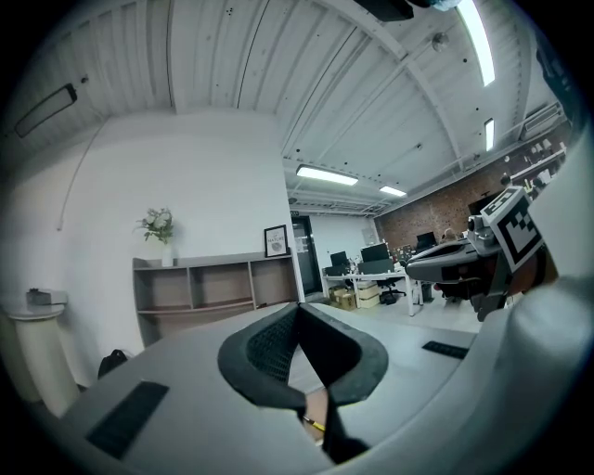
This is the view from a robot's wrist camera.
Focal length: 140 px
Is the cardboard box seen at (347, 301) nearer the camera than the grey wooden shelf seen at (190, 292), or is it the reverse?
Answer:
The grey wooden shelf, by the look of it.
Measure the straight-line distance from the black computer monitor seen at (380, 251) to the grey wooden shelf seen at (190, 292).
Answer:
Somewhere around 2848 mm.
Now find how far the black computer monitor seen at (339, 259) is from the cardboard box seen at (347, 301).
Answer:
I'd say 1099 mm.
